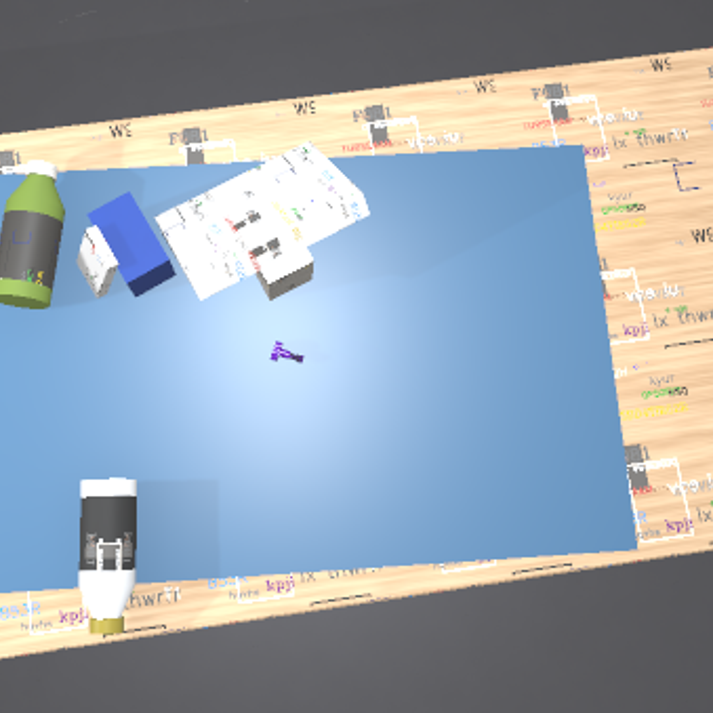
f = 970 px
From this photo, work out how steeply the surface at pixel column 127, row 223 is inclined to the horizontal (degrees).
0
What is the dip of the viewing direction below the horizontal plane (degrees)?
79
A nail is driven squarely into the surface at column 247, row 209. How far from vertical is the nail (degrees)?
42
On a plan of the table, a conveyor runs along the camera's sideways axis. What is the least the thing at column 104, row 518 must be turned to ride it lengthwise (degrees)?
88
